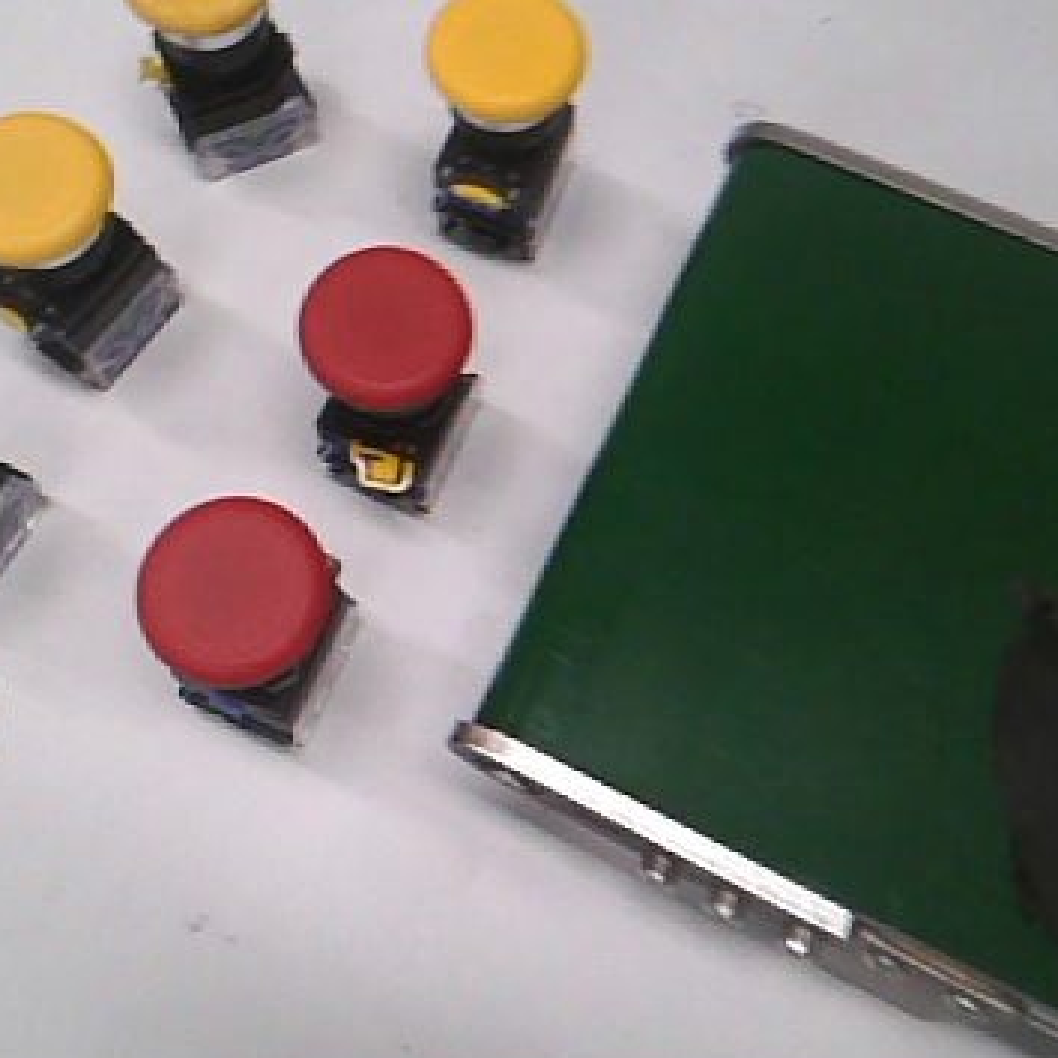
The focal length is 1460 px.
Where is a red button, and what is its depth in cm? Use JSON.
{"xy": [387, 330], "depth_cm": 31.2}
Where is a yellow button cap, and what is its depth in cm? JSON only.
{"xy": [506, 40], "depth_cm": 34.1}
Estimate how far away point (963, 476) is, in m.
0.307
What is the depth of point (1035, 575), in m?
0.298
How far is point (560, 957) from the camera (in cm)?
33.2
